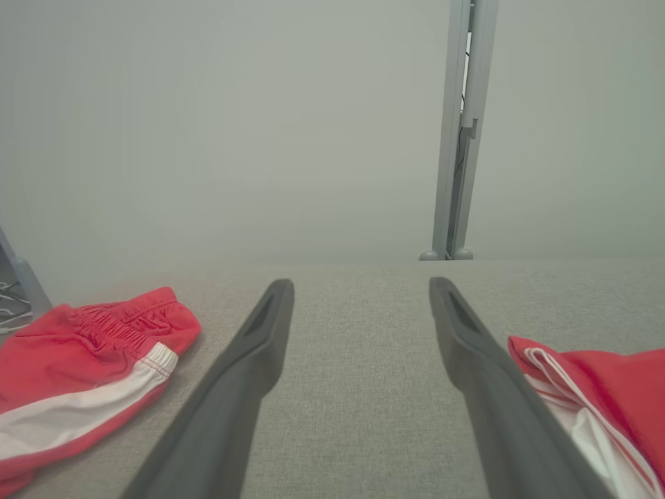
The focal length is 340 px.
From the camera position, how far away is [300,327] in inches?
12.47

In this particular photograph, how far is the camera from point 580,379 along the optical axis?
192 millimetres

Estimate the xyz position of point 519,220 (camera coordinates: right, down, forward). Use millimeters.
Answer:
(387, -60, 670)

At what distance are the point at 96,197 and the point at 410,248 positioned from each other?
0.665 metres

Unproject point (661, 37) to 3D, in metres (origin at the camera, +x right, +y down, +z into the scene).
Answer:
(0.540, -0.354, 0.496)

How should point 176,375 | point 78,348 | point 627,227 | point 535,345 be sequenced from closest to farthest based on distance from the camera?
point 535,345 → point 78,348 → point 176,375 → point 627,227

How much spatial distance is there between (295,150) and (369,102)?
0.527 ft

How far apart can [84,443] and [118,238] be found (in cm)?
66.6

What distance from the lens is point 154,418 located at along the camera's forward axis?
9.51 inches

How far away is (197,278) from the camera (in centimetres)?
44.2

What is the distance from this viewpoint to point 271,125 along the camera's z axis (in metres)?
0.641

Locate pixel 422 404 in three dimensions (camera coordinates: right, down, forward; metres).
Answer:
(0.062, 0.107, 0.225)

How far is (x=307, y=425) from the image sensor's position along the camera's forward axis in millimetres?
220

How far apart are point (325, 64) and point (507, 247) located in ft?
1.663

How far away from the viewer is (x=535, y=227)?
671 millimetres

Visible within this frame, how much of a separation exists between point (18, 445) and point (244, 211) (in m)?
0.556

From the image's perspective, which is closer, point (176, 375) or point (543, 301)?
point (176, 375)

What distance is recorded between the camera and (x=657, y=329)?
0.262 metres

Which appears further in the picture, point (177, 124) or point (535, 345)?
point (177, 124)

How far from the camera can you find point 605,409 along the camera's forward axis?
174 mm

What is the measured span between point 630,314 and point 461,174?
41.9 centimetres

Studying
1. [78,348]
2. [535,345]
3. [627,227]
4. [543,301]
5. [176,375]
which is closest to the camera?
[535,345]

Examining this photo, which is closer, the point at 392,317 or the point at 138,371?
the point at 138,371
